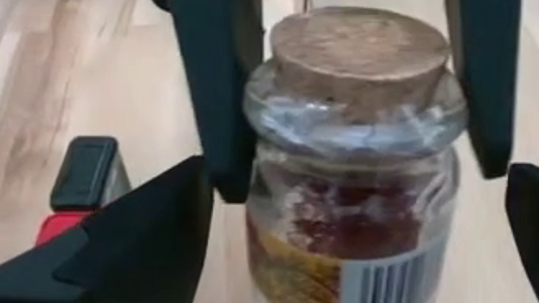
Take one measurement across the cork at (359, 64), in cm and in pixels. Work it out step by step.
Actual size ≈ 2.6 cm
Endpoints: (276, 64), (444, 64)
Size in pixels = 444 - 276 = 168 px
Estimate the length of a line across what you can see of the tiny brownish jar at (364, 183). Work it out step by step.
Actual size ≈ 3.4 cm
Endpoints: (253, 183), (456, 183)
Size in pixels = 456 - 253 = 203 px
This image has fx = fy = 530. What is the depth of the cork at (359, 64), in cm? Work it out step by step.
Distance from the camera = focal length * actual size / size in pixels = 530 * 2.6 / 168 = 8.2 cm
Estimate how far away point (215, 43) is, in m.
0.092
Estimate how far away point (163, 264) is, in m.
0.078
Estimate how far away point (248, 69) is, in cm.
9.6
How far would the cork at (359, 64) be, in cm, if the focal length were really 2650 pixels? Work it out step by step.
Distance from the camera = focal length * actual size / size in pixels = 2650 * 2.6 / 168 = 41.0 cm
